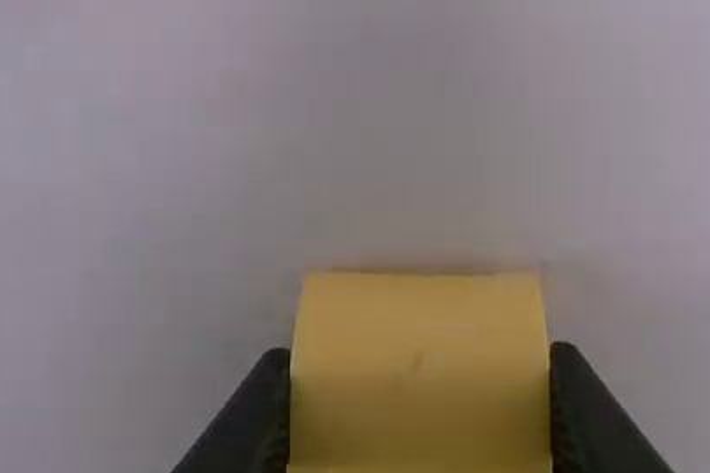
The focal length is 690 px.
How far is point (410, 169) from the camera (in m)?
0.097
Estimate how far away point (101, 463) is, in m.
0.099
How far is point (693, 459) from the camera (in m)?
0.111
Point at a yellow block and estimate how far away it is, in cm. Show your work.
Position in the image: (419, 371)
Endpoints: (292, 410), (547, 410)
Apparent size = 547 - 292 = 255 px
True size: about 2.8 cm
Depth = focal length * true size / apparent size = 690 * 2.8 / 255 = 7.6 cm
